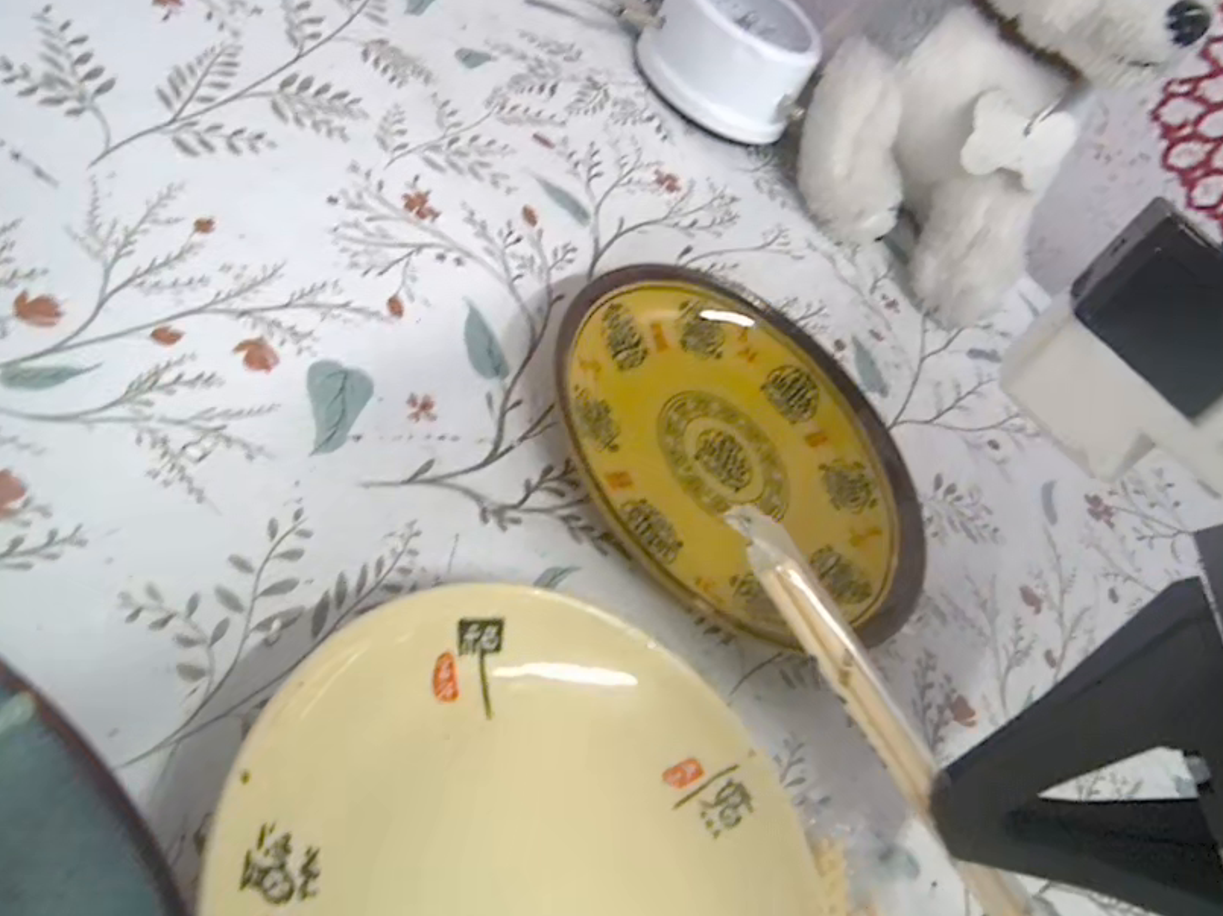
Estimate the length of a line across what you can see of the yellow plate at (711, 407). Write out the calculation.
Real size ≈ 14.8 cm
Edges: (576, 302), (899, 624)
Apparent size = √((899 − 576)² + (624 − 302)²) = 456 px
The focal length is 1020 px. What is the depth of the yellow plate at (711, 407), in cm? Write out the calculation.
Depth = focal length × real size / apparent size = 1020 × 14.8 / 456 = 33.1 cm
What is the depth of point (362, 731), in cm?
22.5
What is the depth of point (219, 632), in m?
0.234
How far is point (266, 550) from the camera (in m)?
0.252
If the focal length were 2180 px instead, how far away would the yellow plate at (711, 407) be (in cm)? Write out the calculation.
Depth = focal length × real size / apparent size = 2180 × 14.8 / 456 = 70.8 cm
